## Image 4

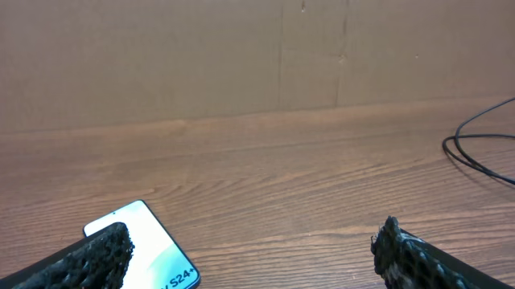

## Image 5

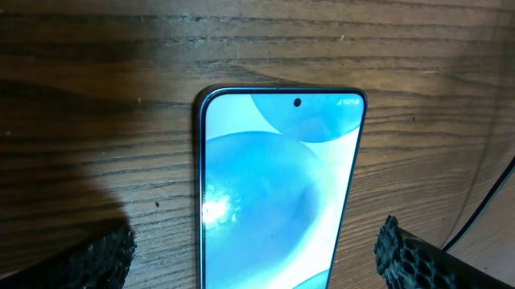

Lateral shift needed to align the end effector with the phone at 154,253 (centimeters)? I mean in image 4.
Looks like 11.0 cm left.
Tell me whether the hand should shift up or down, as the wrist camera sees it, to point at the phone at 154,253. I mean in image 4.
Down, in its own frame.
